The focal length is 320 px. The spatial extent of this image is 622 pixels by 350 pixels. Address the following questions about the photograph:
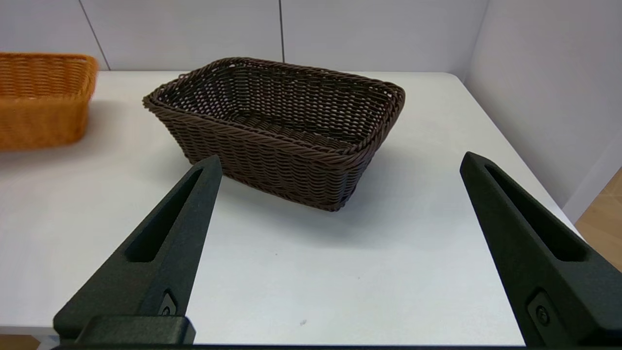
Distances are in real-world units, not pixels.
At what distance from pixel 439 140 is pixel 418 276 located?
282mm

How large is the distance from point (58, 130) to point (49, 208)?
0.530ft

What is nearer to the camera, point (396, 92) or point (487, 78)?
point (396, 92)

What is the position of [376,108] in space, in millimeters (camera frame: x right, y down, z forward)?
(129, -107, 428)

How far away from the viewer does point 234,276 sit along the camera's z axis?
29.4 cm

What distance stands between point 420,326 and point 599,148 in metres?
0.323

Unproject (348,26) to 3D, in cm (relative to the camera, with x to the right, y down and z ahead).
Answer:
(13.5, -33.1, 63.3)

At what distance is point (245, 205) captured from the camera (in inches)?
14.58

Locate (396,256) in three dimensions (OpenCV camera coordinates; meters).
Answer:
(0.114, 0.071, 0.312)

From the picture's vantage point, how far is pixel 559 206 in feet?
1.302

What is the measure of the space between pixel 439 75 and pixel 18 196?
82.6cm

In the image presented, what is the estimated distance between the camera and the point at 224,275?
295 millimetres

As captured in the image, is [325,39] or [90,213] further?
[325,39]

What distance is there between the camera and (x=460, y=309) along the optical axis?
265 millimetres

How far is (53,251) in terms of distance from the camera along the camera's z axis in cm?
31.4

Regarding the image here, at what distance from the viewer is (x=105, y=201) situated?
375 millimetres

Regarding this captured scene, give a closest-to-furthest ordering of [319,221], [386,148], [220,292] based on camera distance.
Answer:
[220,292] → [319,221] → [386,148]

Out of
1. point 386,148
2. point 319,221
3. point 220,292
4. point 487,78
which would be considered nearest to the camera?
point 220,292

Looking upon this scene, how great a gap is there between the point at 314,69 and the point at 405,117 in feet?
0.664

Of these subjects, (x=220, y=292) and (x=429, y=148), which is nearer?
(x=220, y=292)

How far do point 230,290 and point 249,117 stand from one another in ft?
1.070

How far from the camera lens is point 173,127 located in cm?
36.8

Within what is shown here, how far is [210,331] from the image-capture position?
9.89 inches
